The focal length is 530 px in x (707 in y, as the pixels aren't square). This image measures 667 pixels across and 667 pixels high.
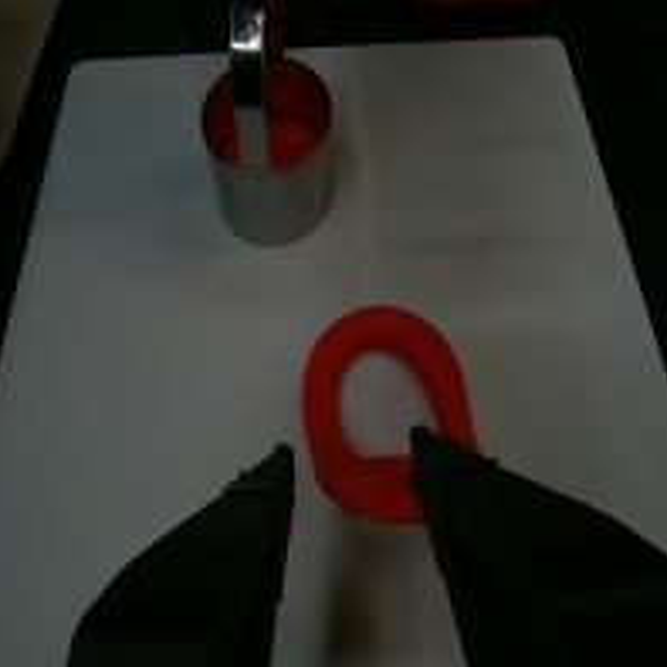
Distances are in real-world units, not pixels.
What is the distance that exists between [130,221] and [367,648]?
0.537 ft

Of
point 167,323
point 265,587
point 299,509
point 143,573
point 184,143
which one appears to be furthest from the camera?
point 184,143

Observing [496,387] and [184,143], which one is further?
[184,143]

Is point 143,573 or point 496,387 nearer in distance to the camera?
point 143,573

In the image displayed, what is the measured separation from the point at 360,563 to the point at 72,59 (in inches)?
9.60

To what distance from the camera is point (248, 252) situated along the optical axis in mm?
221

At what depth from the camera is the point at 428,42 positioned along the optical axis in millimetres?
274

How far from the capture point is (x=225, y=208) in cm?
22.0

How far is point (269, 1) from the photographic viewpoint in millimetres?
184

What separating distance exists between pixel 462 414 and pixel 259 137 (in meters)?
0.10

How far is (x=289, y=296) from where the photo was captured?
0.21 meters

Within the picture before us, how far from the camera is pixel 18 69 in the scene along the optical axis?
0.895 ft

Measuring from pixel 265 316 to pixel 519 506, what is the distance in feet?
0.43

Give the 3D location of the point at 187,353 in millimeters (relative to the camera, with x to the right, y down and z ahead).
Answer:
(-55, 6, 202)

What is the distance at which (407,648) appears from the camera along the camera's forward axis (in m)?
0.15

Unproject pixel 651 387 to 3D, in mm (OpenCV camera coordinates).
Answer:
(116, 15, 188)

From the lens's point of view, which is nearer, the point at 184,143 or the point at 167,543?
the point at 167,543

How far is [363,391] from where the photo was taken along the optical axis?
19.2cm

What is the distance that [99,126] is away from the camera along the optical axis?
0.26 m

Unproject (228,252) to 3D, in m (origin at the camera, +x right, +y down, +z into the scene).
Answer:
(-0.043, -0.025, 0.222)

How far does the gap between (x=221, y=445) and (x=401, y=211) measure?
10.5 centimetres

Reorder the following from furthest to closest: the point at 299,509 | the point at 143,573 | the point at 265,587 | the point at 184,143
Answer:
1. the point at 184,143
2. the point at 299,509
3. the point at 265,587
4. the point at 143,573

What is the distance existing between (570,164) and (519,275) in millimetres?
56
